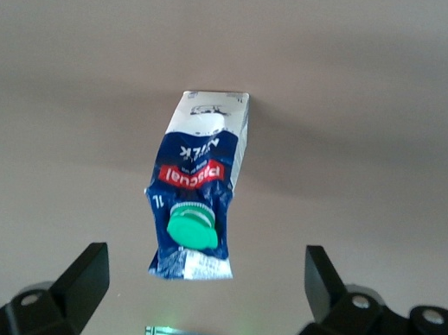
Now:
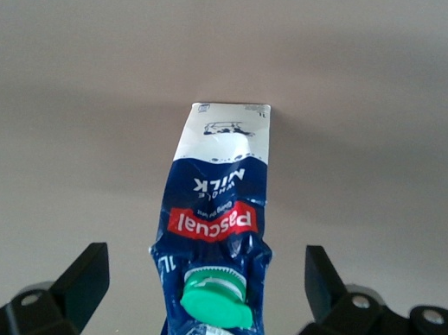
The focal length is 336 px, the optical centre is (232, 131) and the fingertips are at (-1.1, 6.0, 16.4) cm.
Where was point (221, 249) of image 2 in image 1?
[197, 193]
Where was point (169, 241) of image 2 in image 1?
[159, 186]
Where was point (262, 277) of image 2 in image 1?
[225, 211]
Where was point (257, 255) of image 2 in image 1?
[221, 195]
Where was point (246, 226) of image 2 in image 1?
[215, 176]
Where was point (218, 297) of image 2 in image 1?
[193, 223]
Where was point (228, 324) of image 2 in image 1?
[201, 245]
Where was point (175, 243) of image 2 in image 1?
[163, 187]
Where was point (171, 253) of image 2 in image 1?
[160, 193]
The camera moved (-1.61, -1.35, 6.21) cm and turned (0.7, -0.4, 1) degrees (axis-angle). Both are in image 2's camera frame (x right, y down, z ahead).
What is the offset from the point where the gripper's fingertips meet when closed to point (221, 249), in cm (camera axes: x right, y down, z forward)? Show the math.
In image 1: (197, 193)
Lens distortion: small
With the camera's turn undone = (197, 193) rotated by (-0.7, 0.4, -1) degrees = (200, 198)
Shift in y = 198 - 249 = -51 px
Pixels from centre = 198 - 131 = 67 px
Depth = (focal length * move down - pixels from centre * move ahead) / shift = (336 * (-1.35) - 67 * 6.21) / (-51) = (-453.6 - 416.07) / (-51) = -869.67 / (-51) = 17.1 cm
Right of the camera = (x - centre x) * depth / focal length = (221 - 232) * 17.1 / 336 = -0.6 cm
Down from the camera = (y - centre y) * depth / focal length = (249 - 131) * 17.1 / 336 = 6.0 cm
From the fingertips = (right, down, depth) - fingertips = (-0.6, 6.0, 17.1) - (-1.1, 6.0, 16.4) = (0.5, 0.0, 0.7) cm
Would the fingertips close on that exact spot? maybe
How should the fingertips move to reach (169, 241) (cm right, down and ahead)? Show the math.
In image 1: (159, 186)
Lens distortion: small
With the camera's turn undone = (159, 186) rotated by (-0.7, 0.4, -1) degrees = (162, 191)
Shift in y = 191 - 241 = -50 px
Pixels from centre = 191 - 131 = 60 px
Depth = (focal length * move down - pixels from centre * move ahead) / shift = (336 * (-1.35) - 60 * 6.21) / (-50) = (-453.6 - 372.6) / (-50) = -826.2 / (-50) = 16.5 cm
Right of the camera = (x - centre x) * depth / focal length = (169 - 232) * 16.5 / 336 = -3.1 cm
Down from the camera = (y - centre y) * depth / focal length = (241 - 131) * 16.5 / 336 = 5.4 cm
From the fingertips = (right, down, depth) - fingertips = (-3.1, 5.4, 16.5) - (-1.1, 6.0, 16.4) = (-2.0, -0.6, 0.1) cm
Would the fingertips close on that exact spot? yes
